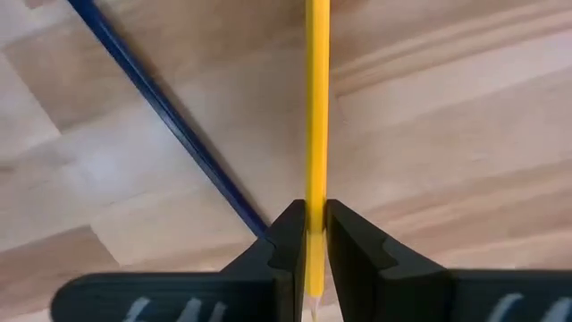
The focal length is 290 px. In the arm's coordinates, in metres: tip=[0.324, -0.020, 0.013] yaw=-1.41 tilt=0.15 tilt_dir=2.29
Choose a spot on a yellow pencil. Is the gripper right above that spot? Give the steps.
Yellow pencil: at (316, 233)
Going straight down, the gripper lands at: (321, 181)
Offset right in the picture: about 0.001 m
Offset up in the picture: about -0.003 m
Picture right, in the arm's axes = (cos(yaw), sin(yaw)) = (cos(-1.41), sin(-1.41)) = (0.160, -0.987)
Picture up, in the arm's axes = (-sin(yaw), cos(yaw)) = (0.987, 0.160)
Move = offset right * picture right + offset up * picture up = 0.001 * (0.160, -0.987) + (-0.003) * (0.987, 0.160) = (-0.003, -0.001) m
Goal = tip + move = (0.324, -0.020) + (-0.003, -0.001) = (0.321, -0.021) m
Distance to move = sqrt((-0.003)^2 + (-0.001)^2) = 0.003 m
Lined up (within 0.02 m)? 0.003 < 0.02, so yes
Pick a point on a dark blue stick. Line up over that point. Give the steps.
Dark blue stick: at (131, 72)
Going straight down, the gripper lands at: (321, 181)
Offset right in the picture: about -0.075 m
Offset up in the picture: about 0.047 m
Picture right, in the arm's axes = (cos(yaw), sin(yaw)) = (cos(-1.41), sin(-1.41)) = (0.160, -0.987)
Picture up, in the arm's axes = (-sin(yaw), cos(yaw)) = (0.987, 0.160)
Move = offset right * picture right + offset up * picture up = -0.075 * (0.160, -0.987) + 0.047 * (0.987, 0.160) = (0.034, 0.082) m
Goal = tip + move = (0.324, -0.020) + (0.034, 0.082) = (0.358, 0.062) m
Distance to move = sqrt(0.034^2 + 0.082^2) = 0.089 m
Already lined up (within 0.02 m)? 0.089 >= 0.02, so no
